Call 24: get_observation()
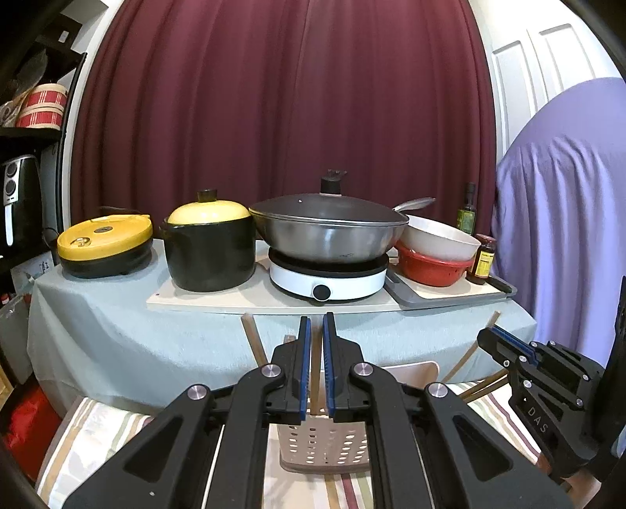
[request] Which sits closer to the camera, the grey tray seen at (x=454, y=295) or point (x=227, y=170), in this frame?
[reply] The grey tray seen at (x=454, y=295).
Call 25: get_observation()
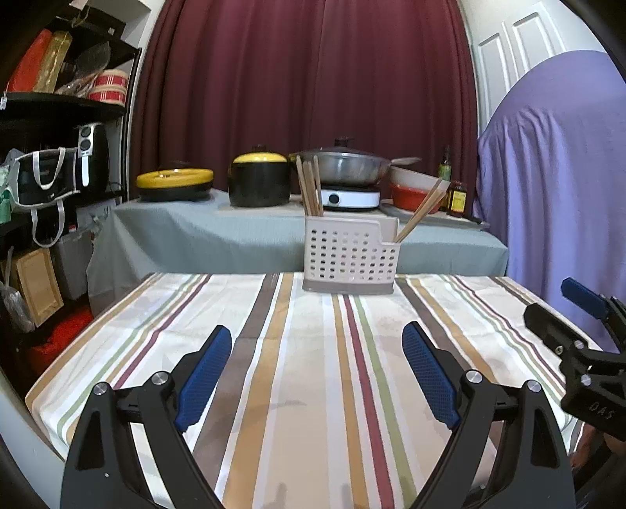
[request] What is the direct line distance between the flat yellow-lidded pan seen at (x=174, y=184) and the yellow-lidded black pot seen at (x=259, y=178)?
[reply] Approx. 10.8 inches.
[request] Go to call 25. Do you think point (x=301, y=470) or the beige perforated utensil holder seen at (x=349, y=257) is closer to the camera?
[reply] Point (x=301, y=470).
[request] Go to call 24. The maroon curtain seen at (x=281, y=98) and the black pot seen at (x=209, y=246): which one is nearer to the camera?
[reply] The black pot.
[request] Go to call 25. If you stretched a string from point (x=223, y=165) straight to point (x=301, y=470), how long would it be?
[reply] Approx. 45.9 inches.
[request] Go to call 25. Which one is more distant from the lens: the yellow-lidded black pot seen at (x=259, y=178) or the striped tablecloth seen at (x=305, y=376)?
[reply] The yellow-lidded black pot.
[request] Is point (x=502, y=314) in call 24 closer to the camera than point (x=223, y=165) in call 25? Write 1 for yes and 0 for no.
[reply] 1
